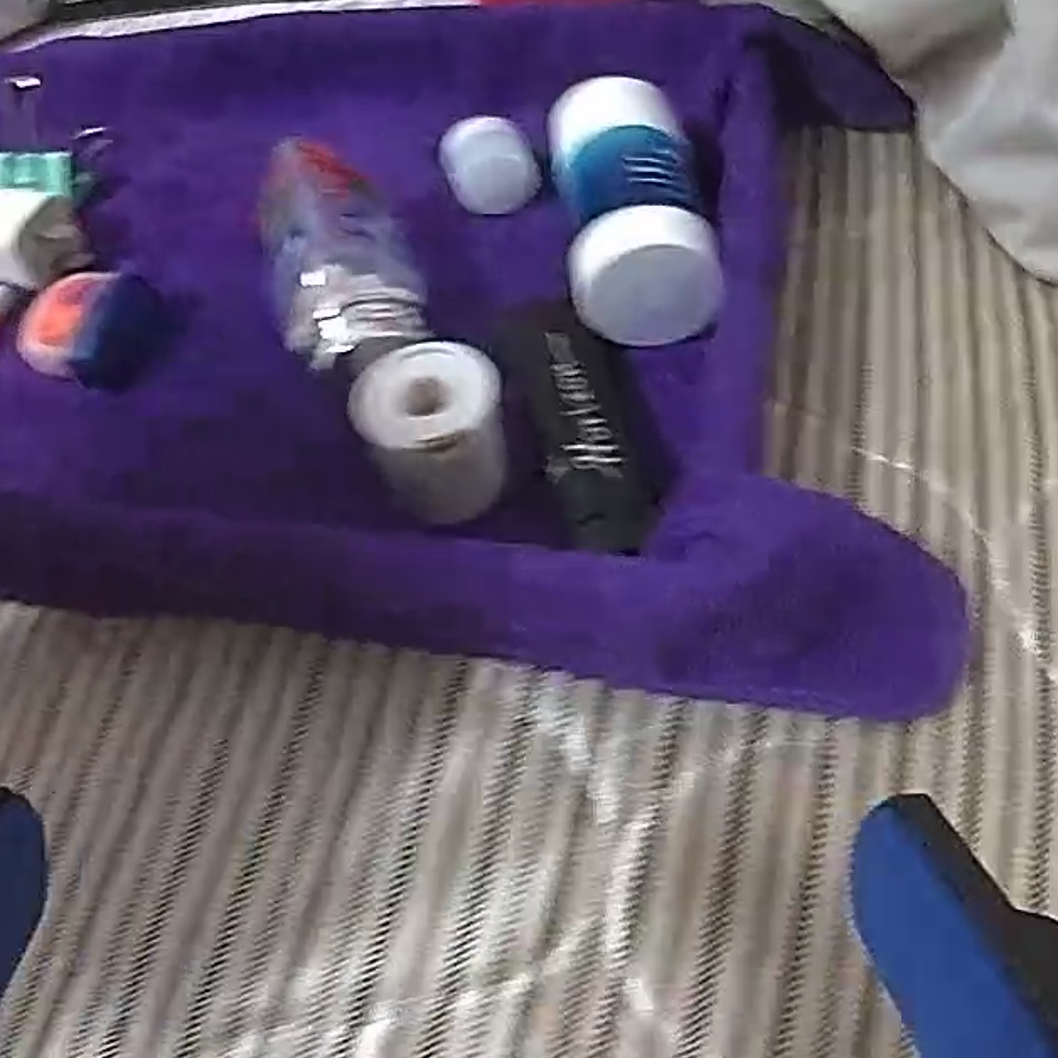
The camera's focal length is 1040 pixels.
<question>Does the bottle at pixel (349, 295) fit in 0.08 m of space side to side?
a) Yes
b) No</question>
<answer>a</answer>
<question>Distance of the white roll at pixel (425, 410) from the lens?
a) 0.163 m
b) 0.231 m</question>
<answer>b</answer>
